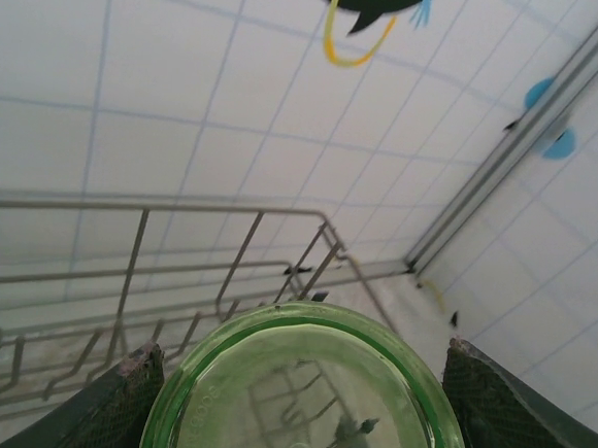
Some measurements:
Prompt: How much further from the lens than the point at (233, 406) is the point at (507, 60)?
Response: 0.360 metres more distance.

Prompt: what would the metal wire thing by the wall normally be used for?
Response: it's normally used for holding or storing things, like dishes left to dry.

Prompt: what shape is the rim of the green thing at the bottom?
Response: round, like a circle

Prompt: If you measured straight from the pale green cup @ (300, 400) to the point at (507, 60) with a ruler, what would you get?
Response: That's roughly 0.477 metres.

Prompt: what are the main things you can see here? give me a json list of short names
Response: ["green see-through round-rimmed object", "metal wire rack", "white tiled wall", "black gripper fingers", "colourful wall decorations"]

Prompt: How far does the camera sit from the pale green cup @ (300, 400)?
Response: About 0.086 metres from the camera.

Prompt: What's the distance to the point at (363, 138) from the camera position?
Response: Close to 0.429 metres.

